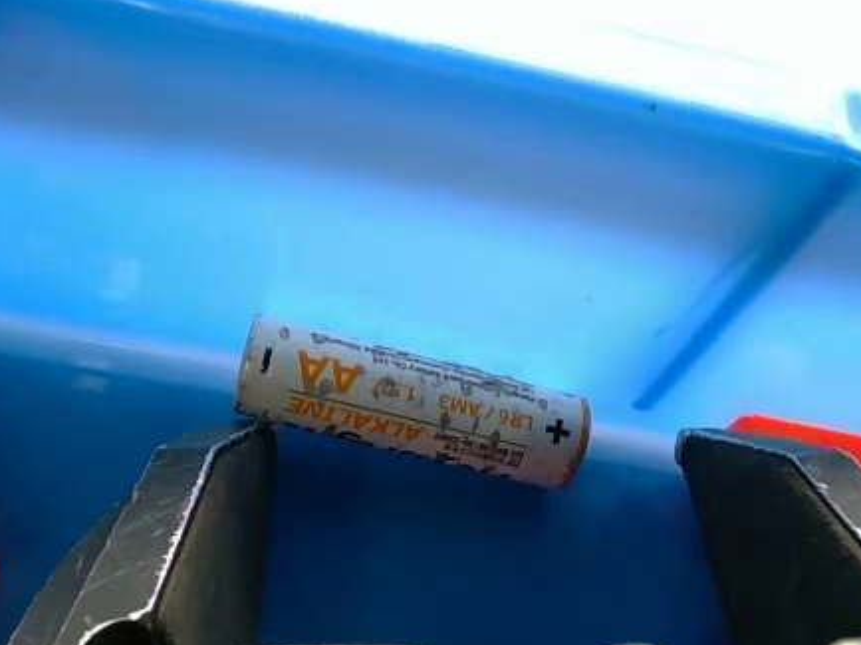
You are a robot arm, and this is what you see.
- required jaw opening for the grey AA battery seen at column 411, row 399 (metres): 0.012
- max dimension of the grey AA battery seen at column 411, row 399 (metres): 0.046
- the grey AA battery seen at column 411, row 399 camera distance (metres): 0.100
